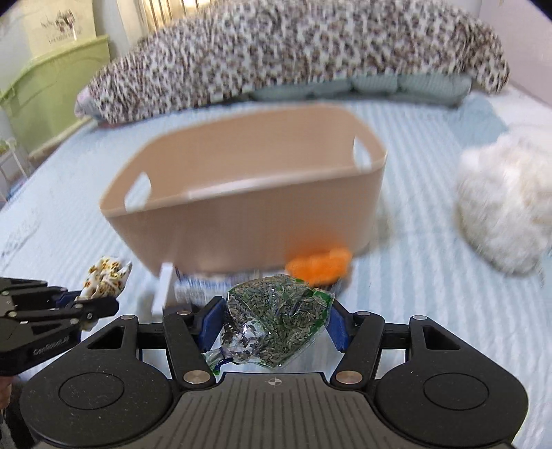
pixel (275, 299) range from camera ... 12.3 cm
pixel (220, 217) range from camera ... 21.1 cm
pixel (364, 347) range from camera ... 7.1 cm
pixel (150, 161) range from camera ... 32.8 cm
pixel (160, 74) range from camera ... 63.1 cm
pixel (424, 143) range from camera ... 42.6 cm
